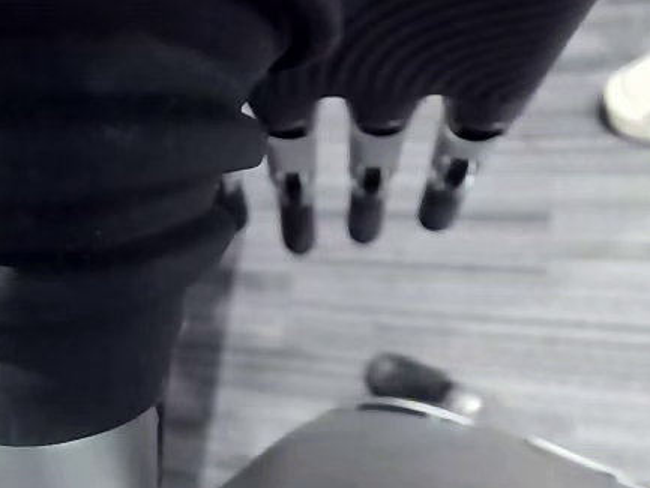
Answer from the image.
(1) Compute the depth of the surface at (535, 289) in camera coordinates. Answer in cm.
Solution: It's 52.0 cm away.
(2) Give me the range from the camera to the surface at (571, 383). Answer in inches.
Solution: 18.9 in from the camera.
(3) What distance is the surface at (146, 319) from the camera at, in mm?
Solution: It's about 63 mm away.
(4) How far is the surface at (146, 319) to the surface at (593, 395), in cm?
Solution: Roughly 54.2 cm.
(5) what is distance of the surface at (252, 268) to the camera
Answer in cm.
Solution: Approximately 63.4 cm.
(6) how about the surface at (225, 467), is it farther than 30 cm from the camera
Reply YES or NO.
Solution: YES
